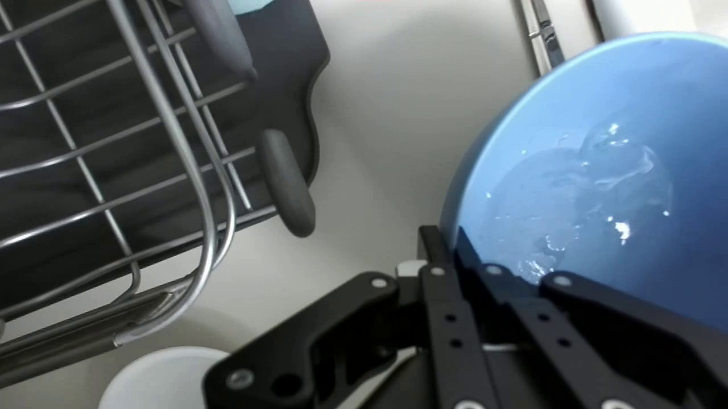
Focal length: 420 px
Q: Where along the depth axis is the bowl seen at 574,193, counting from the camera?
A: 18.4 cm
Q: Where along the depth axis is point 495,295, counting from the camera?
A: 11.5 cm
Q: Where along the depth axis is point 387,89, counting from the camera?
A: 24.4 cm
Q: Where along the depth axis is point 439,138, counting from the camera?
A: 25.0 cm
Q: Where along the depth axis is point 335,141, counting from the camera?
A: 25.2 cm
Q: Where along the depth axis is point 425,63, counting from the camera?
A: 24.0 cm
